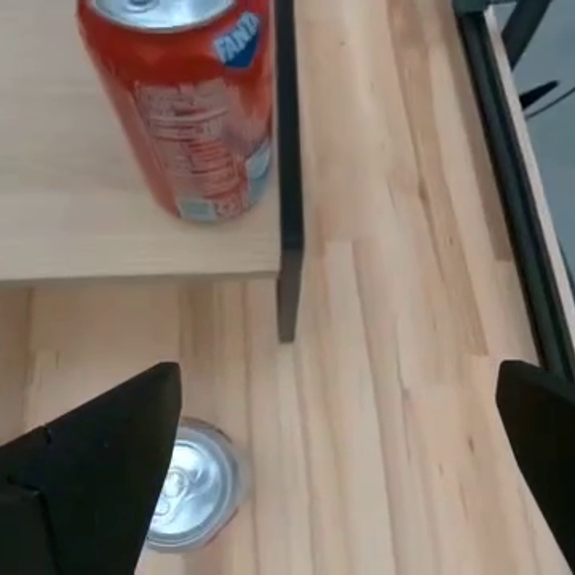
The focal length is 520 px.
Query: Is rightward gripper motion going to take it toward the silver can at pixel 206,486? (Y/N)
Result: N.
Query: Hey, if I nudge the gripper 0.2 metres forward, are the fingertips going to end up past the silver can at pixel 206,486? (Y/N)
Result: Y.
